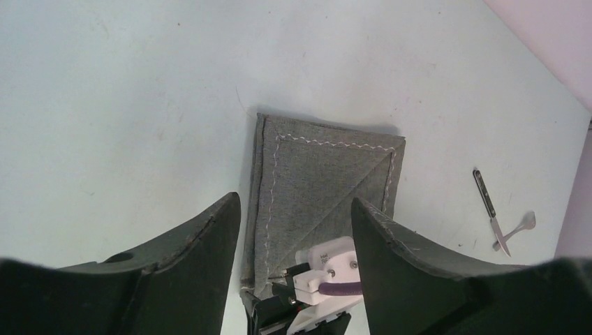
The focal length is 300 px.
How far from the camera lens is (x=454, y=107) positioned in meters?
0.552

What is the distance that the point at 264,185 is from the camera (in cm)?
39.1

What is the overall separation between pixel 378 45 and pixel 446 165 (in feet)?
0.833

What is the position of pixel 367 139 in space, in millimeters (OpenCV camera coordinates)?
(106, -45, 454)

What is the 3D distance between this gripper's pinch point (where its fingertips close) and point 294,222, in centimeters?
27.2

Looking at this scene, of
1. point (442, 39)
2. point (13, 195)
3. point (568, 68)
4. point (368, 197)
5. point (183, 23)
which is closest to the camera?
point (13, 195)

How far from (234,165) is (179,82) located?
118 millimetres

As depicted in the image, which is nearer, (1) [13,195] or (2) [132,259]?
(2) [132,259]

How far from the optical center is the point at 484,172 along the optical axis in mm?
601

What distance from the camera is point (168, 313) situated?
0.226 feet

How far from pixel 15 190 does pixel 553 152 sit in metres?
0.983

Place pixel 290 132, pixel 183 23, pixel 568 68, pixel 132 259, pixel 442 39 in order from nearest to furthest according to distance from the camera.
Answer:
1. pixel 132 259
2. pixel 183 23
3. pixel 290 132
4. pixel 442 39
5. pixel 568 68

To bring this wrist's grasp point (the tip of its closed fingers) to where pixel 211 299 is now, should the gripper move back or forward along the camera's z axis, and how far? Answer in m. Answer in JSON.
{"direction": "back", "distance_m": 0.048}

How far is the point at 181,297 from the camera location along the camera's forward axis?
0.076 m

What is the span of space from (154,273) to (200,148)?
0.315 m

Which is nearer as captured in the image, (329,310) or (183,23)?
(329,310)

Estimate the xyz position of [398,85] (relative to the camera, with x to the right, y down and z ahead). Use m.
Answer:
(0.166, -0.137, 0.490)

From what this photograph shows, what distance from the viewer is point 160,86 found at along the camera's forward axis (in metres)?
0.338

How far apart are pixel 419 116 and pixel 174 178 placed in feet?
1.322

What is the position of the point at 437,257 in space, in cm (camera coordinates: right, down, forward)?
(3.6, 2.3, 7.6)

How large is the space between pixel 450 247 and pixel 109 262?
0.617 m

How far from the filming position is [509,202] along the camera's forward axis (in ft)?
2.120

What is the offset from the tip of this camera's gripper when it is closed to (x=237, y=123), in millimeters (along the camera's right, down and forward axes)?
(-75, -75, 230)

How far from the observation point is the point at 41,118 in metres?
0.294

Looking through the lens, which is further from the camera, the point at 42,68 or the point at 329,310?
the point at 42,68

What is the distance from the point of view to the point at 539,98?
0.671 metres

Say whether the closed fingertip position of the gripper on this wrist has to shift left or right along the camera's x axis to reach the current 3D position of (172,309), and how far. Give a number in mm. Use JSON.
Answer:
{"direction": "left", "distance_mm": 28}
